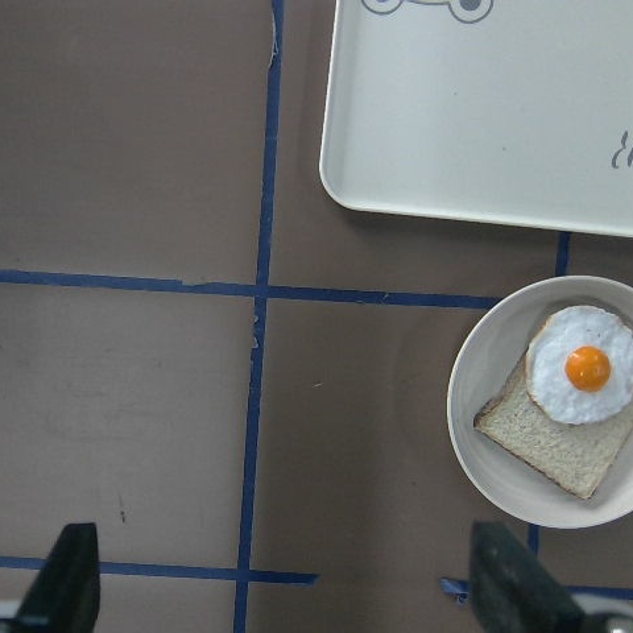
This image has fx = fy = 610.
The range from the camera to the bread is 48.3 cm.
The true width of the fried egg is 9.1 cm.
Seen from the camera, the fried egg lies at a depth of 46.5 cm.
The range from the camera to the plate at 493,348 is 49.3 cm.
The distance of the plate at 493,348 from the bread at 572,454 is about 10.2 cm.
